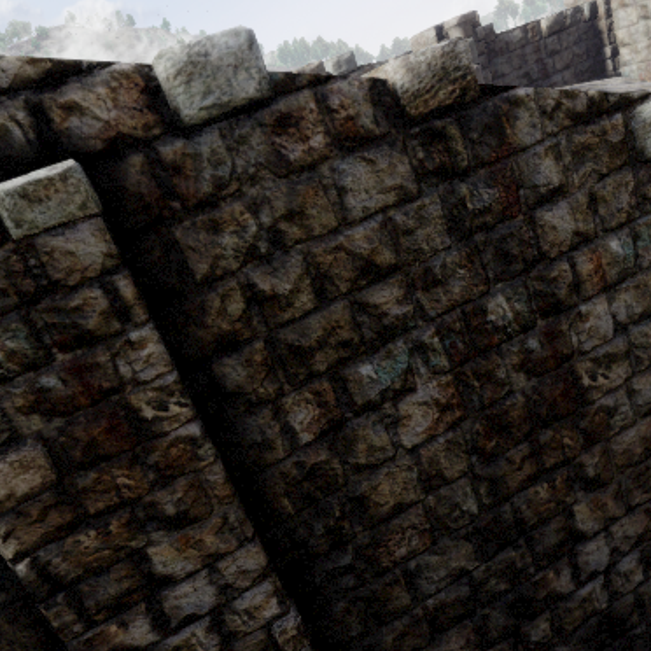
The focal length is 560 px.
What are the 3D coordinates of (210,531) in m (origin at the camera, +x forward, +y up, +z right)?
(3.70, -1.32, -0.73)

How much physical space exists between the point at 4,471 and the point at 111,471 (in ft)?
1.81

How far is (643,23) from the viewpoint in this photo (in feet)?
44.8

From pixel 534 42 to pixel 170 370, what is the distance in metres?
14.7

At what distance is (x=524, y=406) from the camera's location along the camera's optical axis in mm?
4833

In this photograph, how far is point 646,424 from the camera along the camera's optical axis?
5.38 metres

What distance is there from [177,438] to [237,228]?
138 cm

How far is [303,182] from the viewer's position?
3756mm

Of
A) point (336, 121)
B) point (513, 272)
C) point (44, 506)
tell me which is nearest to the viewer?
point (44, 506)

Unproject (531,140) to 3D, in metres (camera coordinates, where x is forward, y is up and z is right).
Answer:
(4.24, 1.44, 1.60)

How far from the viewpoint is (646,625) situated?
239 inches

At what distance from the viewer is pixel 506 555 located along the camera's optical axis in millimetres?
5167

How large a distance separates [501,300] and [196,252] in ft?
7.98

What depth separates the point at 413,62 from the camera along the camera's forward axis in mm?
3729

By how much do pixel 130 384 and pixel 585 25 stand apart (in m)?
16.1

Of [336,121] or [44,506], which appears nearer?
[44,506]

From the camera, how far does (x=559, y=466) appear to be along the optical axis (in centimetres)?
513

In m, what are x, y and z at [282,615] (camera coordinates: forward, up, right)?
(4.04, -2.03, -0.29)

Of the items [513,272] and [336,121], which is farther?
[513,272]

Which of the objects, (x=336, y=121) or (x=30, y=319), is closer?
(x=30, y=319)

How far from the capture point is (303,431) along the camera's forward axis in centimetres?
420

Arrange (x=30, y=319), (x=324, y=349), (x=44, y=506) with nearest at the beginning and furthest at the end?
(x=30, y=319) < (x=44, y=506) < (x=324, y=349)

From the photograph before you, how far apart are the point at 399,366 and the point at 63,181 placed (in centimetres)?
262
